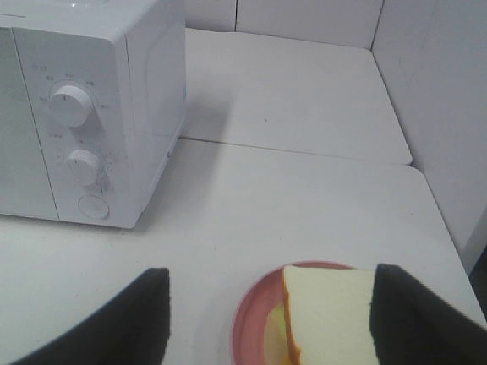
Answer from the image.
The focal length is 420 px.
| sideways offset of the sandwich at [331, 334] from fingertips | Right 6.0 centimeters |
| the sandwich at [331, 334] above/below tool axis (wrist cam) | Down 18.8 centimeters |
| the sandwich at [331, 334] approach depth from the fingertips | 20.8 centimeters |
